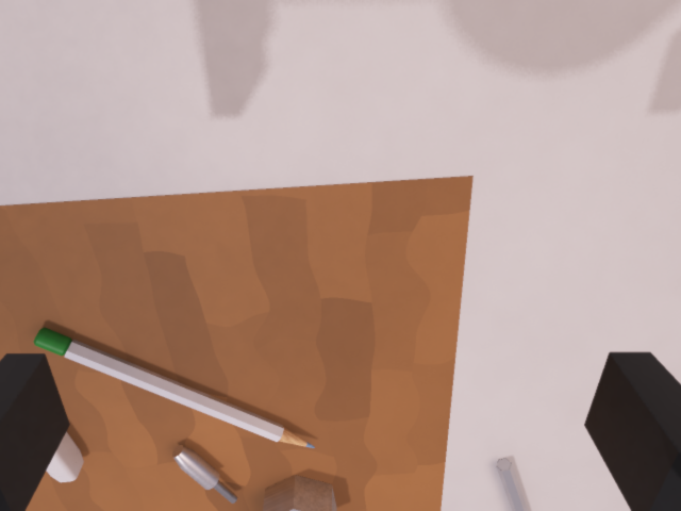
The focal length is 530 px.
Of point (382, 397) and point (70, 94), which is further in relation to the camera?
point (382, 397)

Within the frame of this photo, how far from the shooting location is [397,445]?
0.236m

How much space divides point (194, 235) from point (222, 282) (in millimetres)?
21

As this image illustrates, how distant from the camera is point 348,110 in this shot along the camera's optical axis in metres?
0.153

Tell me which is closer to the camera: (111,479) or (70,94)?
(70,94)

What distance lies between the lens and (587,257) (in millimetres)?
184

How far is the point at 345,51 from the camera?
14.4cm

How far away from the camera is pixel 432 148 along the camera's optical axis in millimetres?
160

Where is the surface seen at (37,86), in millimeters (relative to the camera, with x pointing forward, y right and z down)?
(146, -86, -48)

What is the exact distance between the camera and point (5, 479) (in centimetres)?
8.4

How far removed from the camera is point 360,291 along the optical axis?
0.619 ft

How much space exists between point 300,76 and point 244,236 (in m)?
0.056

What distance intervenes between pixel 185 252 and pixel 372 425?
0.111 meters

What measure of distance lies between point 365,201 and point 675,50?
3.61 inches

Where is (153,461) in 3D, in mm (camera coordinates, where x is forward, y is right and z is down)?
(240, -86, 95)

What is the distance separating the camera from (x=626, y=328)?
202 millimetres

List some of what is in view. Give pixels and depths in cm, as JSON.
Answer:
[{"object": "hex key", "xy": [511, 484], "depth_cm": 24.4}, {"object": "pencil", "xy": [164, 386], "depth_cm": 20.5}, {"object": "plug", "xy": [201, 472], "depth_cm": 23.2}]

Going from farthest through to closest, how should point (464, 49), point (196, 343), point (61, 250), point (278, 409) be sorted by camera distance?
point (278, 409), point (196, 343), point (61, 250), point (464, 49)
